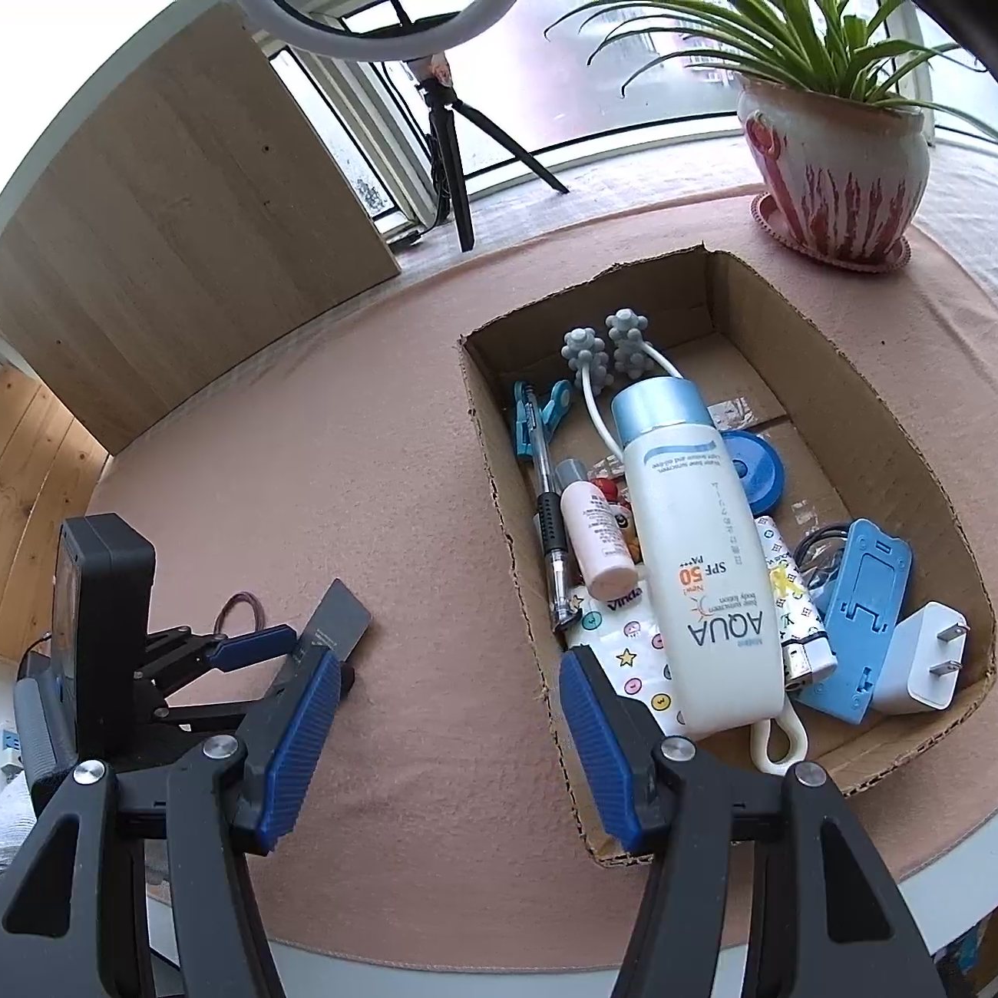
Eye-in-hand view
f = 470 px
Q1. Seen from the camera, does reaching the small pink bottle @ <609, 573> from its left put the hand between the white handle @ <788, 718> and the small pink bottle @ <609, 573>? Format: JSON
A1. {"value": "no"}

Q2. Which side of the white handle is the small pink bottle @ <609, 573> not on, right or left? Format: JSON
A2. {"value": "right"}

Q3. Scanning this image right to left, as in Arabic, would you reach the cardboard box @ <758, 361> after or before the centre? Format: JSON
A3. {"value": "before"}

